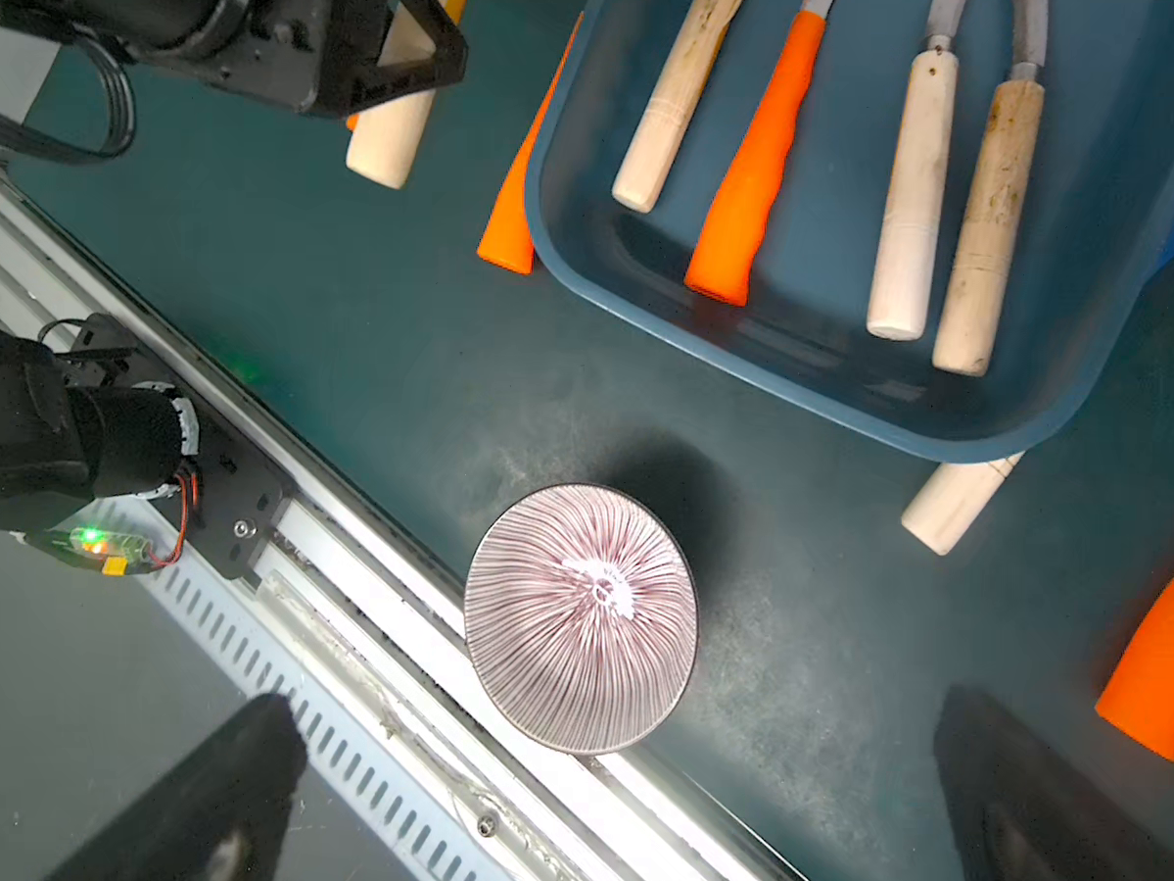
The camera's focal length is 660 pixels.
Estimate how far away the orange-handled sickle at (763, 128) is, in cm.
32.3
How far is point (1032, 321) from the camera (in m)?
0.303
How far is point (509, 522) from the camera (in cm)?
32.3
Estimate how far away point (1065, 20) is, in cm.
31.8
